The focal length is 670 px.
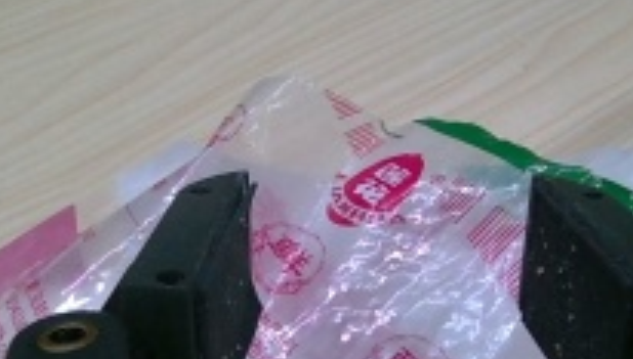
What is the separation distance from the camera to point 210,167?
16.4cm

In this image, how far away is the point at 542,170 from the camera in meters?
0.162

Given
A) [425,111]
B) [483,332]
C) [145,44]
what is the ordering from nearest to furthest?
[483,332], [425,111], [145,44]

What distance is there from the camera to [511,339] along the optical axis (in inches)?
5.53

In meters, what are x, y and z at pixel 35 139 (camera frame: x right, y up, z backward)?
(-0.107, 0.015, -0.259)

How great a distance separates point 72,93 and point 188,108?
50 millimetres

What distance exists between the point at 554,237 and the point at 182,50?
225mm

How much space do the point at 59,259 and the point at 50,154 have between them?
0.352 feet

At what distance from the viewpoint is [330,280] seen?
6.21 inches

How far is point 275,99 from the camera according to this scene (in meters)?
0.178

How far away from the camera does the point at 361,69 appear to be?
27.9cm

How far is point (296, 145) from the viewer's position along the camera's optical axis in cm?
17.9

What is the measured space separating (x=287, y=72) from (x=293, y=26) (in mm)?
32

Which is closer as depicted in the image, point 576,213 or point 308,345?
point 576,213

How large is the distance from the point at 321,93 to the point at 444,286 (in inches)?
2.49

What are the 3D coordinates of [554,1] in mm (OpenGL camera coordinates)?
(110, 82, -308)

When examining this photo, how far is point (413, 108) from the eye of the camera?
0.261 metres

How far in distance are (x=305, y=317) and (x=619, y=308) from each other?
0.086m

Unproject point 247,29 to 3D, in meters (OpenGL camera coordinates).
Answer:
(-0.030, 0.066, -0.302)

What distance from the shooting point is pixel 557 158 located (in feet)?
0.790

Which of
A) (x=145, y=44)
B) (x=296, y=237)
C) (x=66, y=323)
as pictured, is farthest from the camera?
(x=145, y=44)

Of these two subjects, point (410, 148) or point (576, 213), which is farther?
point (410, 148)
